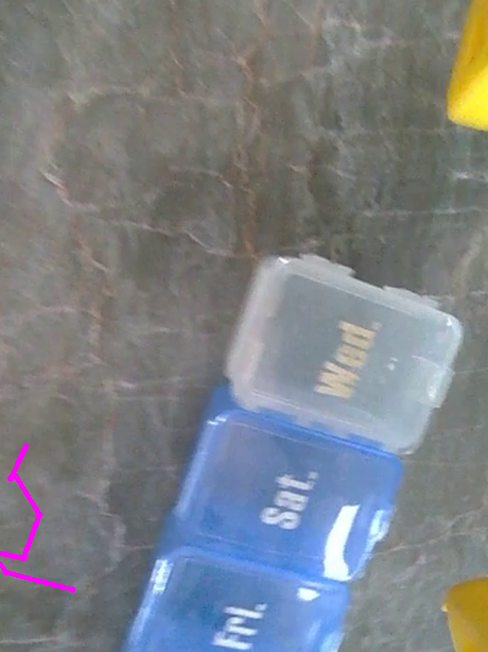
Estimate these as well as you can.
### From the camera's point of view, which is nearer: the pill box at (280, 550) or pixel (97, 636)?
The pill box at (280, 550)

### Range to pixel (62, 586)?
12.7 cm

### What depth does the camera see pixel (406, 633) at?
14.0 cm

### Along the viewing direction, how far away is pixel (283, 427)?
10.5 cm

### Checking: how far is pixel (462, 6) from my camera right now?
11.7 cm

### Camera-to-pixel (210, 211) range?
11.8 cm

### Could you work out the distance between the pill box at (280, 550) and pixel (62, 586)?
5.5 cm

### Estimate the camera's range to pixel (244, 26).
11.3 cm

